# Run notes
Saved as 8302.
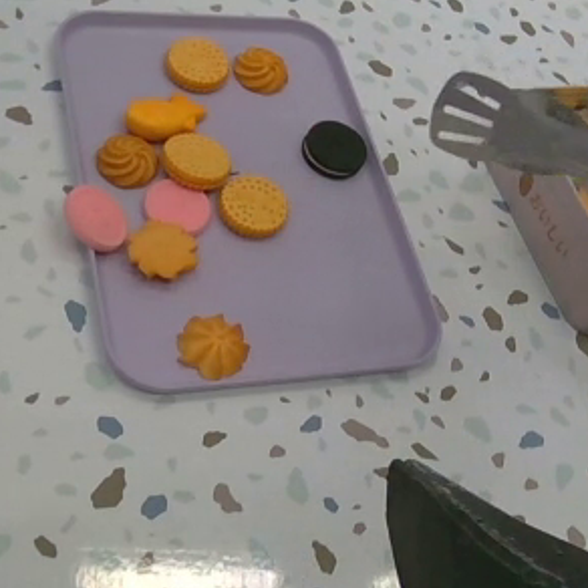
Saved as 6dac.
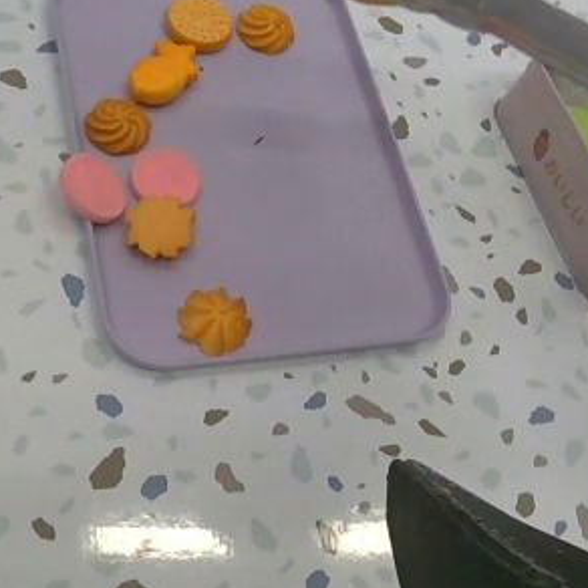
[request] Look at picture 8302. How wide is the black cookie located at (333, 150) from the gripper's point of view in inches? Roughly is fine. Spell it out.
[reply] two inches
